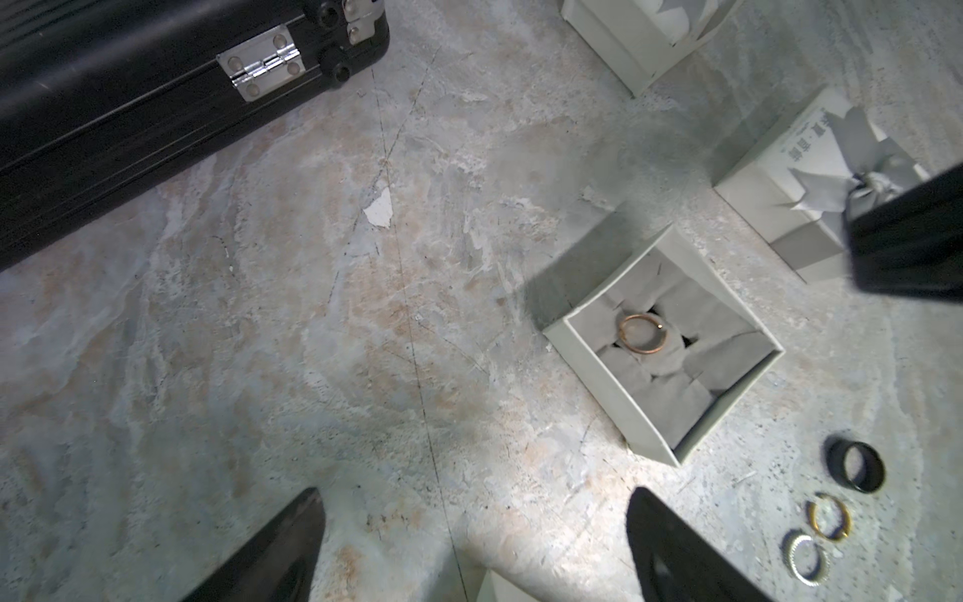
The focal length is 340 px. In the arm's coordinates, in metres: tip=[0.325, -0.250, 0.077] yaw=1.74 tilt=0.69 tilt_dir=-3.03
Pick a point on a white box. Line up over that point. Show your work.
White box: at (647, 442)
Where the gripper would land: (469, 451)
Error right in the image ≈ 0.077 m
Error up in the image ≈ 0.006 m
Image right, in the arm's axes = (cos(yaw), sin(yaw)) = (cos(1.74), sin(1.74)) = (-0.168, 0.986)
Image up, in the arm's axes = (-sin(yaw), cos(yaw)) = (-0.986, -0.168)
Move = error right × image right + error up × image up = 0.077 × (-0.168, 0.986) + 0.006 × (-0.986, -0.168) = (-0.019, 0.075) m
Target = tip + move = (0.325, -0.250) + (-0.019, 0.075) = (0.306, -0.175) m
Distance to move = √((-0.019)² + 0.075²) = 0.077 m
Already lined up (within 0.02 m)? 0.077 ≥ 0.02, so no
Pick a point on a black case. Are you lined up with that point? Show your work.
Black case: at (122, 103)
Where the gripper would land: (469, 451)
Error right in the image ≈ -0.139 m
Error up in the image ≈ 0.134 m
Image right, in the arm's axes = (cos(yaw), sin(yaw)) = (cos(1.74), sin(1.74)) = (-0.168, 0.986)
Image up, in the arm's axes = (-sin(yaw), cos(yaw)) = (-0.986, -0.168)
Move = error right × image right + error up × image up = -0.139 × (-0.168, 0.986) + 0.134 × (-0.986, -0.168) = (-0.109, -0.160) m
Target = tip + move = (0.325, -0.250) + (-0.109, -0.160) = (0.216, -0.410) m
Distance to move = √((-0.109)² + (-0.160)²) = 0.194 m
Lined up (within 0.02 m)? 0.194 ≥ 0.02, so no
